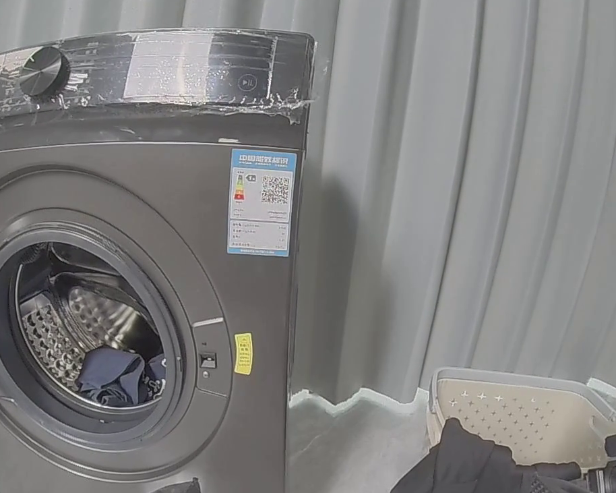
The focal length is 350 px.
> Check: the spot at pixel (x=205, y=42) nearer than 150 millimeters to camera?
Nope.
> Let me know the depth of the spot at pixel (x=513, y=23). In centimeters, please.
About 84.4 centimeters.
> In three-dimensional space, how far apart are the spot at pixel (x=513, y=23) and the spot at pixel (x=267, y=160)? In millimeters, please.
About 967 millimeters.
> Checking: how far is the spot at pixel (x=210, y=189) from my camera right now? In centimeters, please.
About 37.9 centimeters.
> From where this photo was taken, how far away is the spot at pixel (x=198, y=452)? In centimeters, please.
About 44.6 centimeters.
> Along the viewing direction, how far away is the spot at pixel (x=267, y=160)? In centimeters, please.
About 37.3 centimeters.
